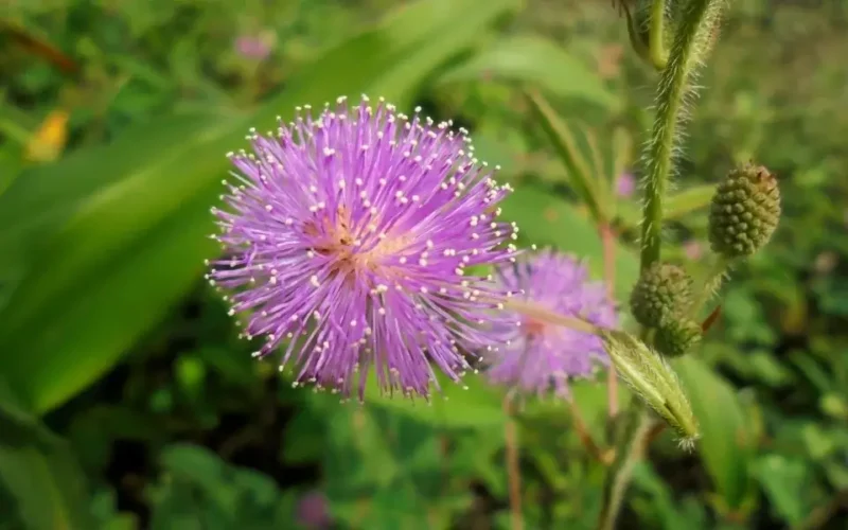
estimated width of the pink flower head near (365,247): 1.0 in.
the pink flower head near (365,247) z distance from camera: 3.4 in.
